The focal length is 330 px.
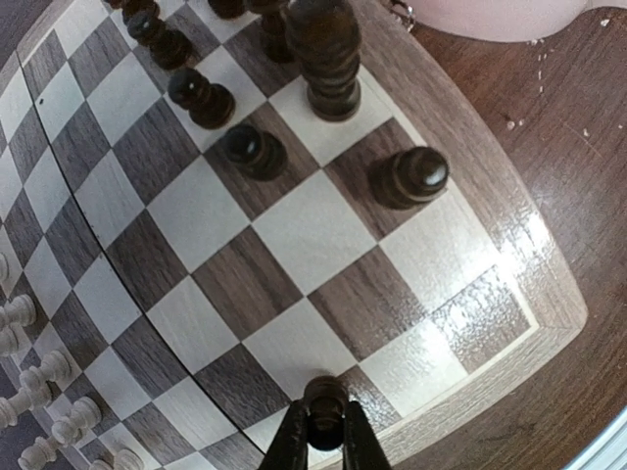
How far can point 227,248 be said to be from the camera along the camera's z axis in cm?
11.0

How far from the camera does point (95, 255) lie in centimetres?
11.5

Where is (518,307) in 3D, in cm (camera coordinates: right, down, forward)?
(7.2, 2.3, 10.5)

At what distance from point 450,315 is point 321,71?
87mm

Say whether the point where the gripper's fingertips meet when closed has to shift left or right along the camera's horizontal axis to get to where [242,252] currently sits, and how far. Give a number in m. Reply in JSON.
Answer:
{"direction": "left", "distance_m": 0.028}

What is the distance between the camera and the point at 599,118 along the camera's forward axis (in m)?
0.114

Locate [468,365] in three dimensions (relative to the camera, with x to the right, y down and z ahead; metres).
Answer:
(0.054, 0.045, 0.108)

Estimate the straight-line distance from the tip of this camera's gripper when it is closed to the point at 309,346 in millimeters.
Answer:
26

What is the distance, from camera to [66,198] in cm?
11.4

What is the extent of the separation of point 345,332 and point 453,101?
0.287 feet

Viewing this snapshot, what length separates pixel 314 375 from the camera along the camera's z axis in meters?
0.112

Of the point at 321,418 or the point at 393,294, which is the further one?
the point at 393,294

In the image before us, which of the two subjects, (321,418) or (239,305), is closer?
(321,418)

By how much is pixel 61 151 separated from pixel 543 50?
8.95 inches

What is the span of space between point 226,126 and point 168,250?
0.160 feet

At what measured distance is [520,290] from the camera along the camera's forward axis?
0.341 feet

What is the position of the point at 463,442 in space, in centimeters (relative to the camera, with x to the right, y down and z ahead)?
(7.2, 10.1, 13.7)

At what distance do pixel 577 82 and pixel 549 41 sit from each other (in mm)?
24

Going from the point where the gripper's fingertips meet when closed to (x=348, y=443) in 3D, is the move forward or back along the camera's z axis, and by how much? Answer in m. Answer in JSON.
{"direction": "back", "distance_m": 0.021}

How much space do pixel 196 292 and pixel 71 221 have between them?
69 millimetres

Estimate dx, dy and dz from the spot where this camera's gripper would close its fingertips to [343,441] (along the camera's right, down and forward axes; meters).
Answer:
(0.005, 0.000, -0.014)

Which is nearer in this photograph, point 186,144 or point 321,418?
point 321,418

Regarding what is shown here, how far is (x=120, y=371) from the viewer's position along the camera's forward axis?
12.0 centimetres

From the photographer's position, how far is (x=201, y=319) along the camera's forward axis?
0.114 meters

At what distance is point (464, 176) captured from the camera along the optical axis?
10.2 cm
